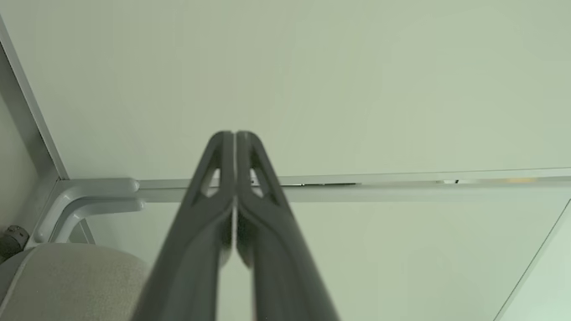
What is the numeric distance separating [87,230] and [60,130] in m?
0.313

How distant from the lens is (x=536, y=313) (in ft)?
4.459

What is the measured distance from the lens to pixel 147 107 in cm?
76.5

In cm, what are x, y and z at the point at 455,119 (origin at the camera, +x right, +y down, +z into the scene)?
(32.3, -8.1, 83.8)

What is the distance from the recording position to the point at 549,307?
1.334 meters

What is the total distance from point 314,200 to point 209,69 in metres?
0.411

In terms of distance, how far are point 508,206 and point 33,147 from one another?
3.540 feet

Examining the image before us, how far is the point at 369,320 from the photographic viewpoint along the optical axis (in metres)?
1.351

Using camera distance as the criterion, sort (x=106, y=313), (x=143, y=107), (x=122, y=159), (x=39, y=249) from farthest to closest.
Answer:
(x=122, y=159) → (x=143, y=107) → (x=39, y=249) → (x=106, y=313)

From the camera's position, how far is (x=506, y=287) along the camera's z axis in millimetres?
1244

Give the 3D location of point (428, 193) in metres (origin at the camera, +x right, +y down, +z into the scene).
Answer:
(0.310, 0.069, 0.966)

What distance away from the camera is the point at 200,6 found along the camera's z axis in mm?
640

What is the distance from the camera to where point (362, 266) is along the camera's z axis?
3.791ft

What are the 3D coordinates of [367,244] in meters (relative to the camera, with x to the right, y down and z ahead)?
(0.201, 0.207, 1.092)

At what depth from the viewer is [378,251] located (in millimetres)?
1112

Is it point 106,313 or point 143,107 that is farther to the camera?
point 143,107

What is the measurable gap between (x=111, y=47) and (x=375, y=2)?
1.471 ft

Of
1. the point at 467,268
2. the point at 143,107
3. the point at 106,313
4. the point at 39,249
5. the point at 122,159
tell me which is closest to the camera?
the point at 106,313

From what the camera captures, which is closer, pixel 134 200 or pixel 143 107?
pixel 143 107

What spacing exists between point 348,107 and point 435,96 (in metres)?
0.157

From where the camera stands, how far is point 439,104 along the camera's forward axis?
0.811 meters

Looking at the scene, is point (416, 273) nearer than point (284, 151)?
No

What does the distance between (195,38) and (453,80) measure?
0.464 metres
